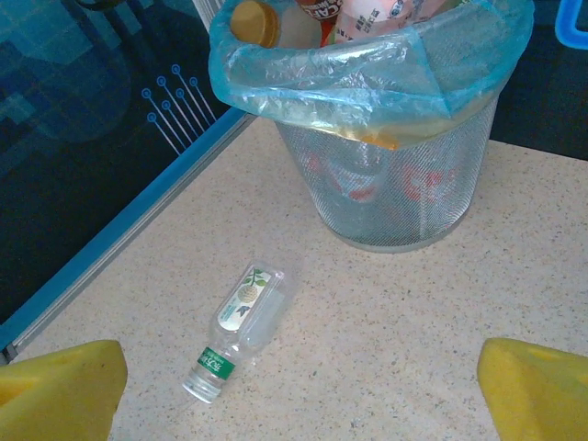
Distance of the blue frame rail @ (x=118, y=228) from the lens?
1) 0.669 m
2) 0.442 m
1) 0.669 m
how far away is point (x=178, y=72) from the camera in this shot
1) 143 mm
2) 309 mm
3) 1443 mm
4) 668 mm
4) 668 mm
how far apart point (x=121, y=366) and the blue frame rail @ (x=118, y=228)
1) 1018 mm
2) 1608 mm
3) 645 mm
3) 645 mm
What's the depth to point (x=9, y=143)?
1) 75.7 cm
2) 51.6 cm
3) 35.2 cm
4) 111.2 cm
2) 51.6 cm
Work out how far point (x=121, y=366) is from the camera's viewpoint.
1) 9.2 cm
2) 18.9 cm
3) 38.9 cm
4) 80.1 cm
1) 9.2 cm
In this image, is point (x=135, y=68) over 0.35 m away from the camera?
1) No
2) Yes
2) Yes
